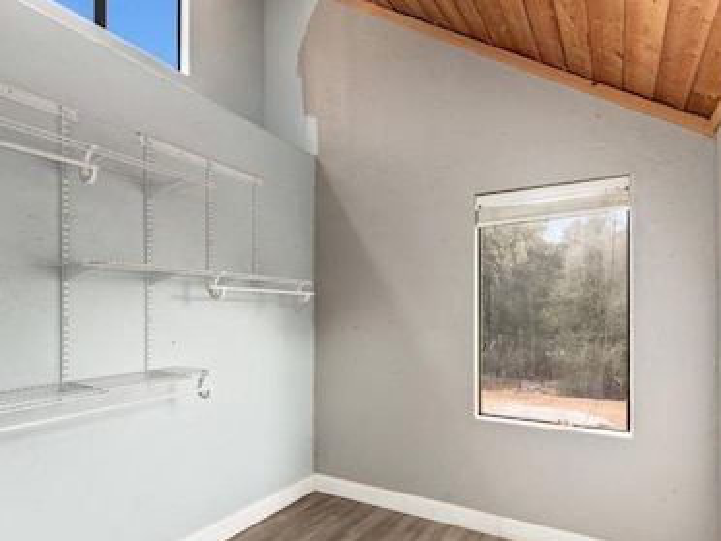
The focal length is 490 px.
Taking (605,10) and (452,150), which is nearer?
(605,10)

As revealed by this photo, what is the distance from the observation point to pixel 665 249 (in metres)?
2.60

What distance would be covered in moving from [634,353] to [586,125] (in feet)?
4.19

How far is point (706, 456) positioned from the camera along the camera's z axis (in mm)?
2407

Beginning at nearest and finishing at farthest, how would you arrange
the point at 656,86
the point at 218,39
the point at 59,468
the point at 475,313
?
1. the point at 59,468
2. the point at 656,86
3. the point at 475,313
4. the point at 218,39

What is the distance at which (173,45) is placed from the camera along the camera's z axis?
3466 mm

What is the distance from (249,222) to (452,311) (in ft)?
4.62

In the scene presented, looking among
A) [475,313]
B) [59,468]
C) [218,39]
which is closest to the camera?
[59,468]

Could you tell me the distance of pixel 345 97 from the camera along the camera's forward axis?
365cm

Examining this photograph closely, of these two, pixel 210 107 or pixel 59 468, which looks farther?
pixel 210 107

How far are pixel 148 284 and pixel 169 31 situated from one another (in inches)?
79.7

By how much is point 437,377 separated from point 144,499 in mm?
1853

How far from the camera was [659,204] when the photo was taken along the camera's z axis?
103 inches

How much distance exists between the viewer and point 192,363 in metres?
2.60

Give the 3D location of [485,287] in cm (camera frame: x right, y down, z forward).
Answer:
(78, 13, 309)

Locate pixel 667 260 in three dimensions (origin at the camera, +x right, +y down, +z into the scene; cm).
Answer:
(158, -3, 259)

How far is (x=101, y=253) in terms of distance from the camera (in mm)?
2176

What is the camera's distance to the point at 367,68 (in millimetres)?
3574

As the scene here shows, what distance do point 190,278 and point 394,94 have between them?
74.2 inches

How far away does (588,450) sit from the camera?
2669 millimetres

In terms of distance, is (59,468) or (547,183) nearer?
(59,468)

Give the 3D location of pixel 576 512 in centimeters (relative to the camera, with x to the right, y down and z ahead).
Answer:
(121, 137, 264)

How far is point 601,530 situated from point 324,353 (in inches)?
79.9
